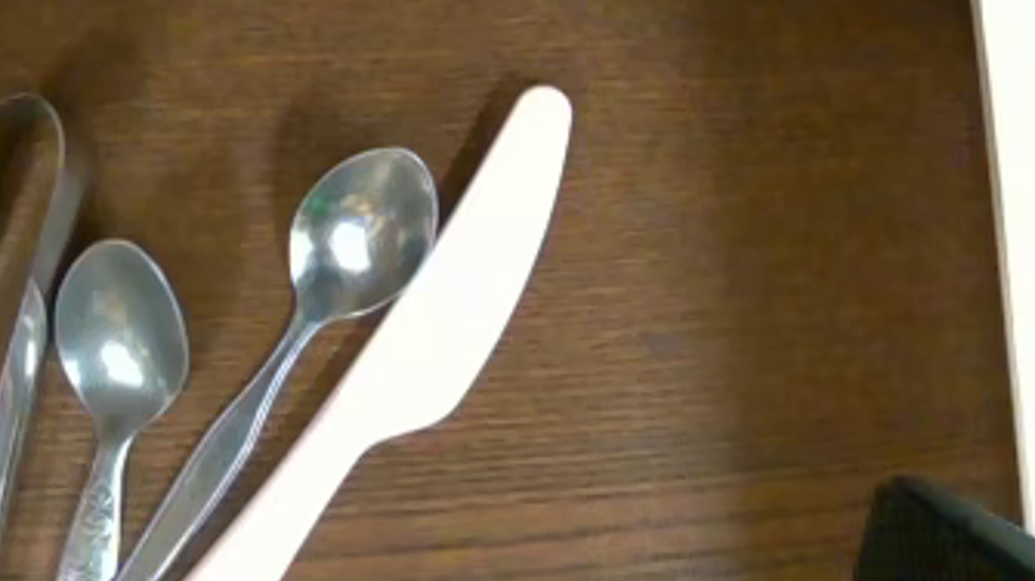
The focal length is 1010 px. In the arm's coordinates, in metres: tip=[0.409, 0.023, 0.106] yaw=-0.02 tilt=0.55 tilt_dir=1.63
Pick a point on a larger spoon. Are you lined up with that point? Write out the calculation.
Larger spoon: pixel (363, 227)
Where the gripper would land: (411, 397)
Gap right in the image ≈ -0.010 m
Gap up in the image ≈ 0.035 m
Image right, in the arm's axes = (cos(yaw), sin(yaw)) = (cos(-0.02), sin(-0.02)) = (1.000, -0.020)
Image up, in the arm's axes = (-sin(yaw), cos(yaw)) = (0.020, 1.000)
Move = gap right × image right + gap up × image up = -0.010 × (1.000, -0.020) + 0.035 × (0.020, 1.000) = (-0.009, 0.035) m
Target = tip + move = (0.409, 0.023) + (-0.009, 0.035) = (0.400, 0.058) m
Length of the move = √((-0.009)² + 0.035²) = 0.036 m
Lined up (within 0.02 m)? 0.036 ≥ 0.02, so no
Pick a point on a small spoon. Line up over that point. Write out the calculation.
Small spoon: pixel (118, 341)
Where the gripper would land: (411, 397)
Gap right in the image ≈ -0.056 m
Gap up in the image ≈ 0.012 m
Image right, in the arm's axes = (cos(yaw), sin(yaw)) = (cos(-0.02), sin(-0.02)) = (1.000, -0.020)
Image up, in the arm's axes = (-sin(yaw), cos(yaw)) = (0.020, 1.000)
Move = gap right × image right + gap up × image up = -0.056 × (1.000, -0.020) + 0.012 × (0.020, 1.000) = (-0.056, 0.013) m
Target = tip + move = (0.409, 0.023) + (-0.056, 0.013) = (0.353, 0.036) m
Length of the move = √((-0.056)² + 0.013²) = 0.057 m
Lined up already (within 0.02 m)? 0.057 ≥ 0.02, so no
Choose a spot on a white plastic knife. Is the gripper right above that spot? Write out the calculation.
White plastic knife: pixel (437, 335)
Where the gripper would land: (411, 397)
Gap right in the image ≈ 0.006 m
Gap up in the image ≈ 0.013 m
Image right, in the arm's axes = (cos(yaw), sin(yaw)) = (cos(-0.02), sin(-0.02)) = (1.000, -0.020)
Image up, in the arm's axes = (-sin(yaw), cos(yaw)) = (0.020, 1.000)
Move = gap right × image right + gap up × image up = 0.006 × (1.000, -0.020) + 0.013 × (0.020, 1.000) = (0.006, 0.013) m
Target = tip + move = (0.409, 0.023) + (0.006, 0.013) = (0.415, 0.036) m
Length of the move = √(0.006² + 0.013²) = 0.014 m
Lined up (within 0.02 m)? 0.014 < 0.02, so yes
